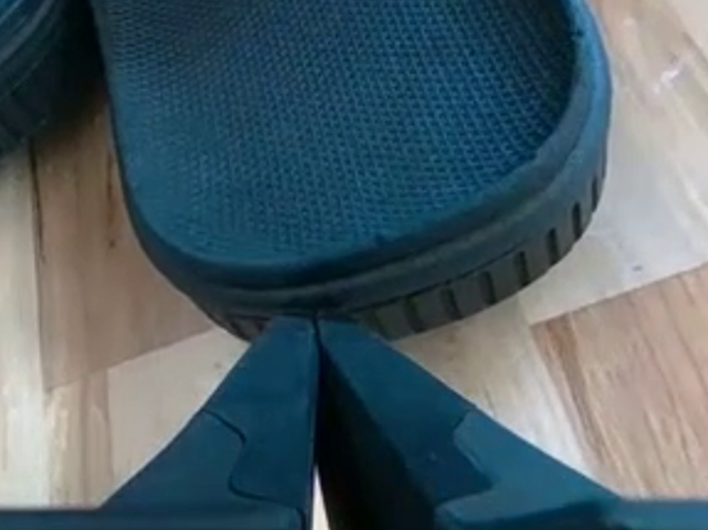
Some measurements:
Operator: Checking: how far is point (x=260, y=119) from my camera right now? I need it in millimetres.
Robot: 129mm
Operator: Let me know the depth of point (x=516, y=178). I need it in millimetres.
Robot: 115mm
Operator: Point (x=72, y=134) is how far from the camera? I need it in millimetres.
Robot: 175mm
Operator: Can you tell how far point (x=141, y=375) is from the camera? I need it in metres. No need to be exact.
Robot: 0.15m
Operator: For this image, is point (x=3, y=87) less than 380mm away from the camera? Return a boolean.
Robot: true
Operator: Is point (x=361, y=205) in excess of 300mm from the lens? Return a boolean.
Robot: false
